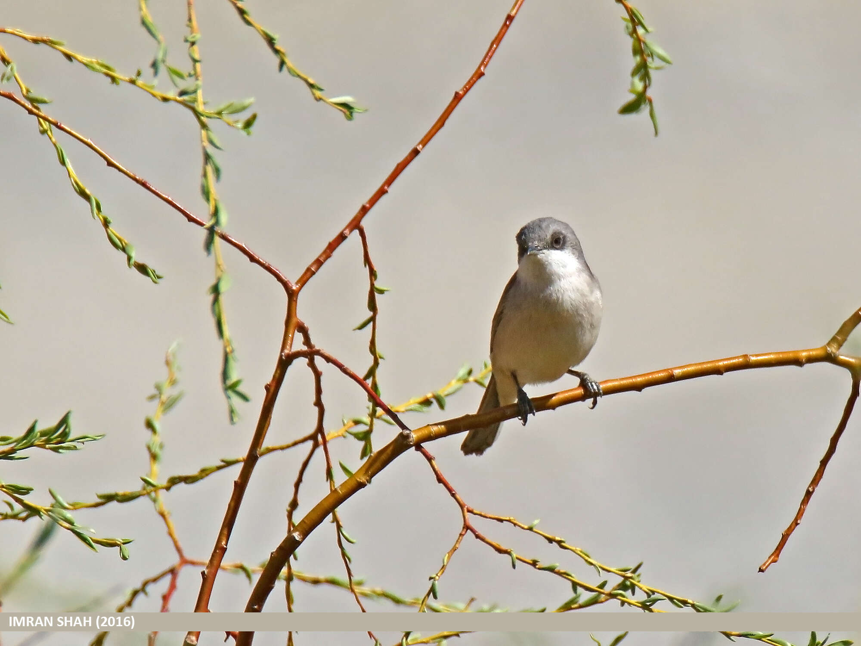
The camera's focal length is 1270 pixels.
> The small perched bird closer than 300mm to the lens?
No.
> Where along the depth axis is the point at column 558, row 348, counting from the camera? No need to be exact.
Roughly 571mm.
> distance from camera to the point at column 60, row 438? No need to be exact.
351mm from the camera.
